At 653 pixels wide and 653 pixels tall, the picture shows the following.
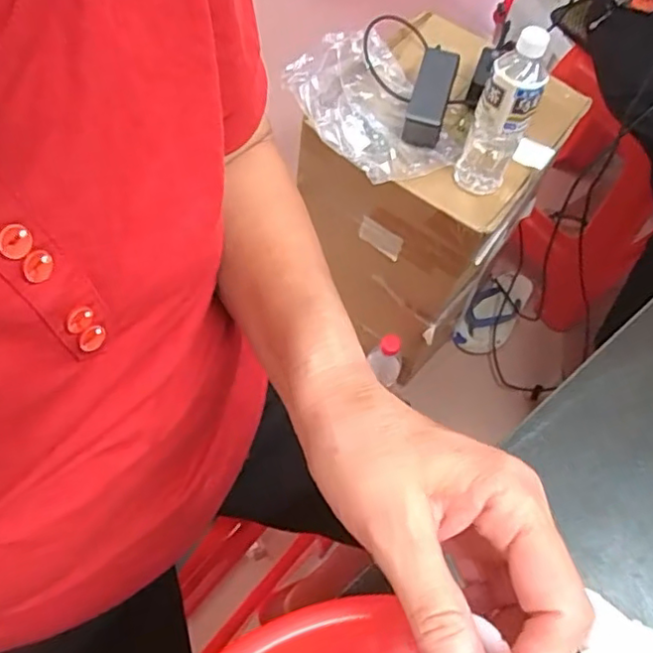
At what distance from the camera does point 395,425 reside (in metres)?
0.227

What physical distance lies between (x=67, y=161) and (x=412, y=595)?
199mm

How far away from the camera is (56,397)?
27.9 centimetres

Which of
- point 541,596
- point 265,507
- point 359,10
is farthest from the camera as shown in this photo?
point 359,10

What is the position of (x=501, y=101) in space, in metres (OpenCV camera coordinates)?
(0.194, -0.249, 0.680)

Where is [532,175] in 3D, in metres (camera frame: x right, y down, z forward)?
(0.272, -0.200, 0.811)

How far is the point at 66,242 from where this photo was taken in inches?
9.57

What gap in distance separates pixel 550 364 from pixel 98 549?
1.028 metres

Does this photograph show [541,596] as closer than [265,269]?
Yes

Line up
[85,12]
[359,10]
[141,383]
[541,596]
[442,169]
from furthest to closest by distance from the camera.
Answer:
[359,10], [442,169], [141,383], [85,12], [541,596]

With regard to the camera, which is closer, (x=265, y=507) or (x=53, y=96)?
(x=53, y=96)

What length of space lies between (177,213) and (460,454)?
168 millimetres

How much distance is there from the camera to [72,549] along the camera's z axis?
1.076ft

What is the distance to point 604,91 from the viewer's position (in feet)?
2.969

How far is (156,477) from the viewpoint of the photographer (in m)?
0.349

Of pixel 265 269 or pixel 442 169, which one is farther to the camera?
pixel 442 169

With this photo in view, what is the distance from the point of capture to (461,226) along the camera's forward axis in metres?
0.770

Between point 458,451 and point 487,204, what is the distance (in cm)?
62.9

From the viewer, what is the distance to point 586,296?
1.110 metres

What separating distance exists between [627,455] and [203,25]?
1.012 ft

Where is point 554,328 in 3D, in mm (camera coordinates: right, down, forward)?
(436, 5, 1174)

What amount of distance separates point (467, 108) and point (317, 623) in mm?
770

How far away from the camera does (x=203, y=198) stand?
30.0 cm
